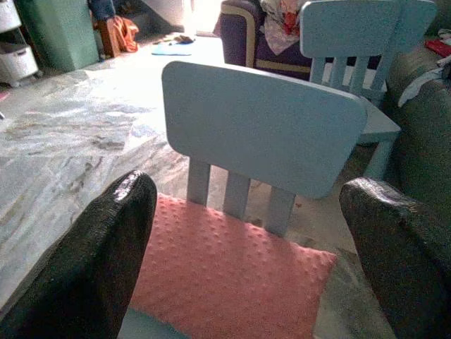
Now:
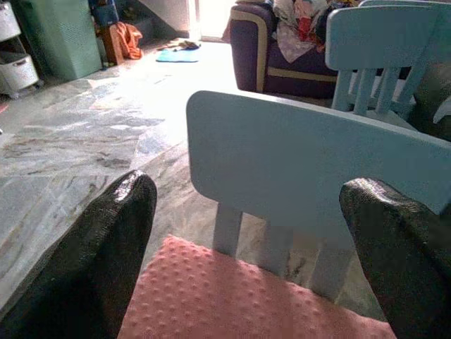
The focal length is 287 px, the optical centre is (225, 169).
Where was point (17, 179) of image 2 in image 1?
[18, 158]
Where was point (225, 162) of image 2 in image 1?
[194, 121]
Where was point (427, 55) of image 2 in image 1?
[393, 45]
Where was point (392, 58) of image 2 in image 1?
[361, 48]
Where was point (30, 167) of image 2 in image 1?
[30, 148]
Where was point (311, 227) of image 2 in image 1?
[262, 172]
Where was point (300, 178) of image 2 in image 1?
[251, 130]
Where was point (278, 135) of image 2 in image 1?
[233, 95]
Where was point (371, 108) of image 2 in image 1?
hidden
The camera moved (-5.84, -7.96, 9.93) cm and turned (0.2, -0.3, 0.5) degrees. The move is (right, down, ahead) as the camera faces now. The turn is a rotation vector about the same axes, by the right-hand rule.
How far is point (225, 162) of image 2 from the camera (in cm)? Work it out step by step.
Match in image 1: (194, 121)
Lens distortion: small
With the camera's turn undone = (194, 121) rotated by (-0.2, 0.3, -0.5) degrees = (195, 122)
Shift in y = 122 - 162 = -40 px
Pixels from centre = 122 - 169 = -47 px
Depth = (focal length * move down - pixels from centre * move ahead) / shift = (287 * (-7.96) - (-47) * 9.93) / (-40) = (-2284.52 - (-466.71)) / (-40) = -1817.81 / (-40) = 45.4 cm
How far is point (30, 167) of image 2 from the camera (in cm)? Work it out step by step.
Match in image 1: (30, 148)
Lens distortion: small
With the camera's turn undone = (30, 148) rotated by (-0.2, 0.3, -0.5) degrees = (32, 151)
Shift in y = 151 - 167 = -16 px
Pixels from centre = 151 - 169 = -18 px
Depth = (focal length * move down - pixels from centre * move ahead) / shift = (287 * (-7.96) - (-18) * 9.93) / (-16) = (-2284.52 - (-178.74)) / (-16) = -2105.78 / (-16) = 131.6 cm
